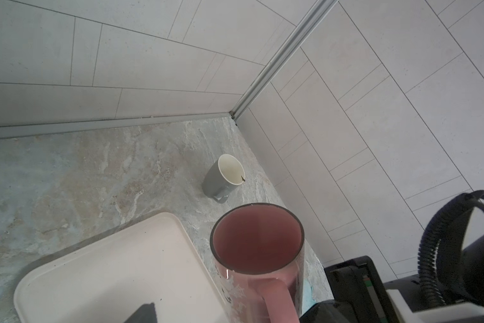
sensor-to-grey mug distance (cm): 49.1
the grey mug aperture needed (cm): 7.7
the grey mug tip-to-tip length (cm): 12.1
